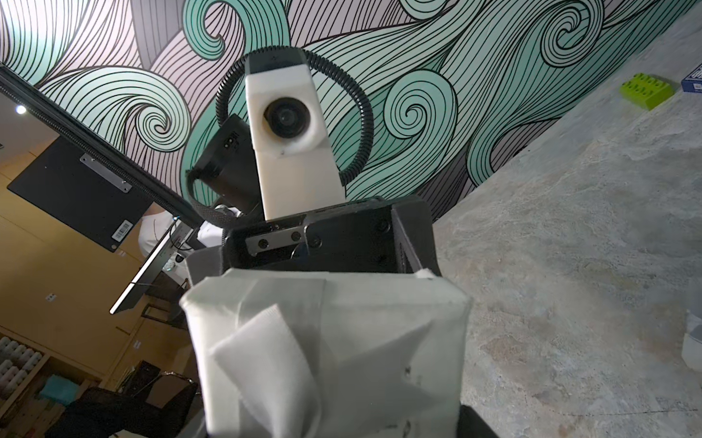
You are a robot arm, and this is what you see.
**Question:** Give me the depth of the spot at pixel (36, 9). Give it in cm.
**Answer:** 53.3

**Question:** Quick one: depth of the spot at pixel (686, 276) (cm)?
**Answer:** 36.3

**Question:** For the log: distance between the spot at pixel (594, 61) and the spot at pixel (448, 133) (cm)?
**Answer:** 28.9

